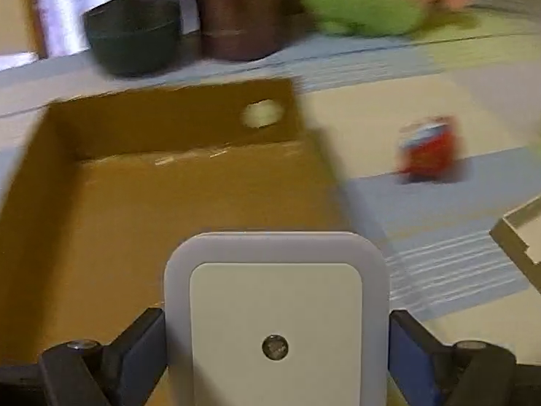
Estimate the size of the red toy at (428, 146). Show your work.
True size ≈ 4.6 cm
Edge pixels: (428, 119), (428, 178)
Size in the image = 178 − 119 = 59 px
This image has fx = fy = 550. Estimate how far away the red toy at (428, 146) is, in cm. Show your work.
Distance = focal length × true size ÷ size in the image = 550 × 4.6 ÷ 59 = 42.9 cm
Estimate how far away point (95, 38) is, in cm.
55.8
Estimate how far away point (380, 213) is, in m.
0.403
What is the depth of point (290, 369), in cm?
13.5
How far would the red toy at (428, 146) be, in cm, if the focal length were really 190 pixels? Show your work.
Distance = focal length × true size ÷ size in the image = 190 × 4.6 ÷ 59 = 14.8 cm
